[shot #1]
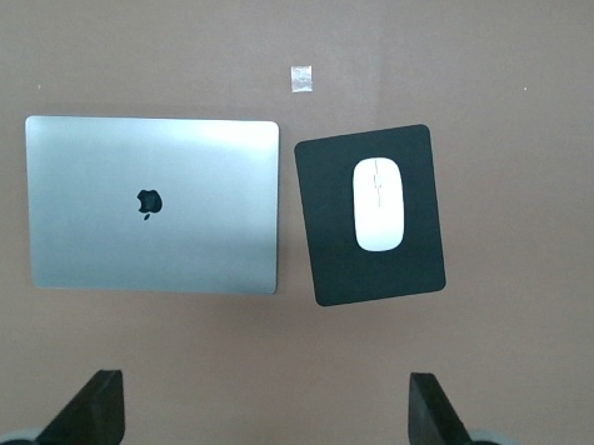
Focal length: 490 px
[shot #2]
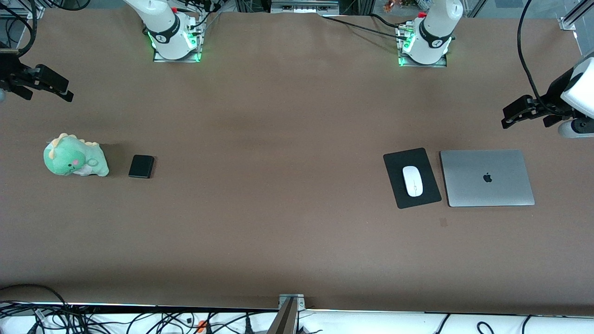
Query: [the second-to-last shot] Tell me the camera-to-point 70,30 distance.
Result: 56.1 cm
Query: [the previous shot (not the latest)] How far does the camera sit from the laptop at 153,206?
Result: 58.4 cm
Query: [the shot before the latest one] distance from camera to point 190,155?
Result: 57.3 cm
